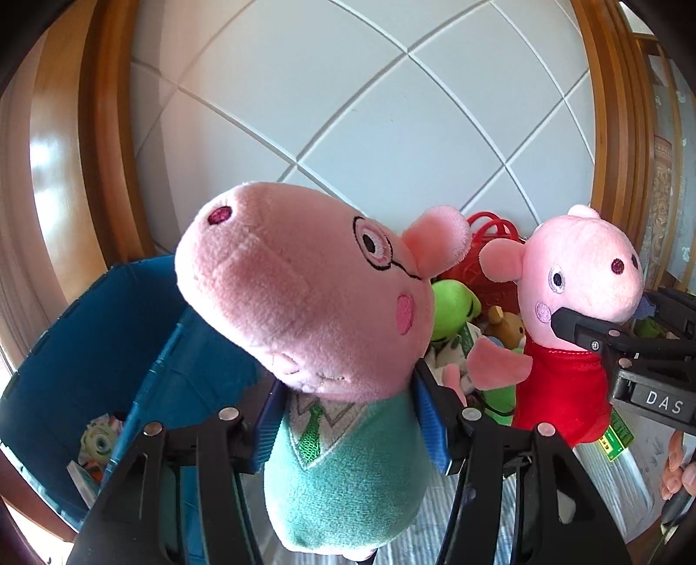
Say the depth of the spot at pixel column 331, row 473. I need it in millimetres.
Around 82 millimetres.
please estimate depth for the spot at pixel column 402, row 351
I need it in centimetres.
10.2 centimetres or so.
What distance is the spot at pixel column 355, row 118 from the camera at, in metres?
0.543 metres, roughly.
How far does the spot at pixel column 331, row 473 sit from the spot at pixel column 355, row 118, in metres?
The distance is about 0.673 metres.
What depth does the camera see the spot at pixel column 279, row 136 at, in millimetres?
The camera is 547 millimetres from the spot at pixel column 279, row 136.
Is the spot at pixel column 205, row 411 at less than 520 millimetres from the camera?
yes
